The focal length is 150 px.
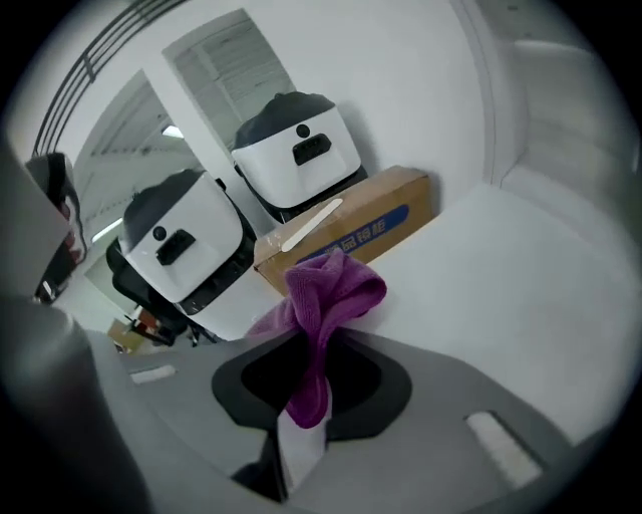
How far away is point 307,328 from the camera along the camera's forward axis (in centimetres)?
9.4

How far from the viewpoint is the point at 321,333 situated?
0.308ft

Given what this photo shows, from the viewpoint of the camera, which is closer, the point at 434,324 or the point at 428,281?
the point at 434,324

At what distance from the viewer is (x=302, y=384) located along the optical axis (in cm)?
8.9

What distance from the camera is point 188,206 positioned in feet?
1.402

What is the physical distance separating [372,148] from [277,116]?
1.608ft

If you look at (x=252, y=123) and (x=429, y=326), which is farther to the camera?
(x=252, y=123)

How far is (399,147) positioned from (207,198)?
799 millimetres

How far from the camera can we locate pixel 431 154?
0.400 m

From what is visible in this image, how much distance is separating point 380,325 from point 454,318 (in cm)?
5.6

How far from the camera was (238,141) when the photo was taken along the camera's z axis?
473 millimetres

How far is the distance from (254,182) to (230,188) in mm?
656

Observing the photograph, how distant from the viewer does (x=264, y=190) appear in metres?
0.599

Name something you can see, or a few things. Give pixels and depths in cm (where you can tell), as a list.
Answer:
- table (522, 272)
- long brown cardboard box (373, 218): 40.9 cm
- purple cloth (328, 292): 10.3 cm

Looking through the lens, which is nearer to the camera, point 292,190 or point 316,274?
point 316,274

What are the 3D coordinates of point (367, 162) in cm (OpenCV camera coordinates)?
(28.2, -52.5, 78.6)

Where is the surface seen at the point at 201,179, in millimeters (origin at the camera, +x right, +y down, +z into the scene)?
(-460, -285, 470)

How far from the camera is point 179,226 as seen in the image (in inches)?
16.38
